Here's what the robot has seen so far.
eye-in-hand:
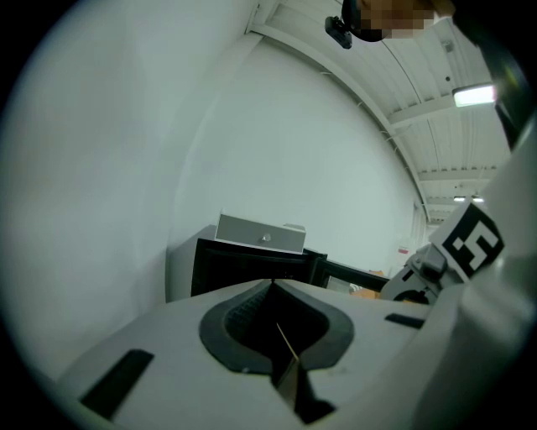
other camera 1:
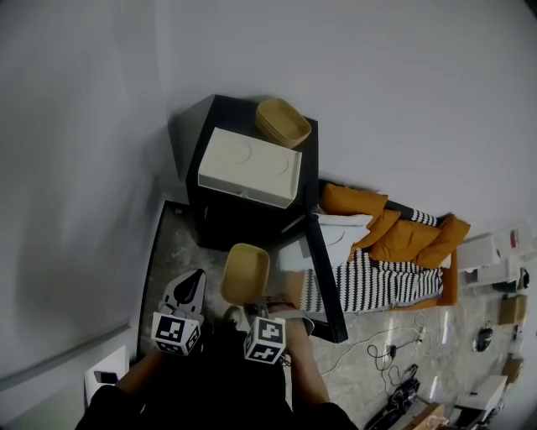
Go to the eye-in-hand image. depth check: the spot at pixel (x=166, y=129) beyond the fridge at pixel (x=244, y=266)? yes
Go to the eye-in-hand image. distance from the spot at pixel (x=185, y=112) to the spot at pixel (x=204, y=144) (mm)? approx. 210 mm
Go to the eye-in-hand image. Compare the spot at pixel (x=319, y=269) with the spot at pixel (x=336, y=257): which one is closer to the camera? the spot at pixel (x=319, y=269)
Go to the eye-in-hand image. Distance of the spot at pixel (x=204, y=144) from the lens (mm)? approx. 550 mm
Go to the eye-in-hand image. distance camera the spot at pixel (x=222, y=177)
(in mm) approx. 592 mm
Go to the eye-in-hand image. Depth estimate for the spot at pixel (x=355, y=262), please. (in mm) approx. 1054 mm
